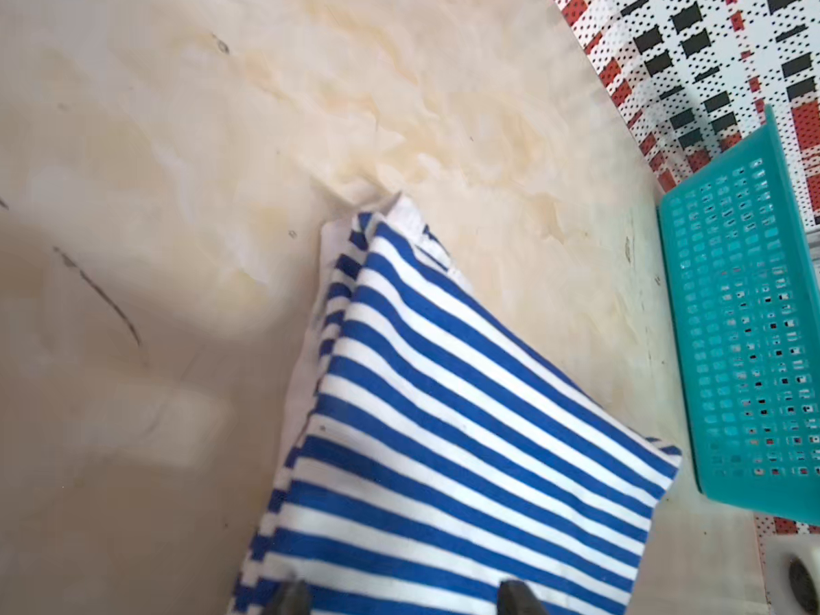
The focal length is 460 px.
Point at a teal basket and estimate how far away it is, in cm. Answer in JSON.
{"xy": [760, 374], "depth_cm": 37.3}
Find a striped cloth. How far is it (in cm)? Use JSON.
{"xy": [458, 474], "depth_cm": 14.7}
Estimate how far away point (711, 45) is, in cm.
44.2
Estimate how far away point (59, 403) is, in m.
0.088
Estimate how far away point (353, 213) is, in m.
0.151
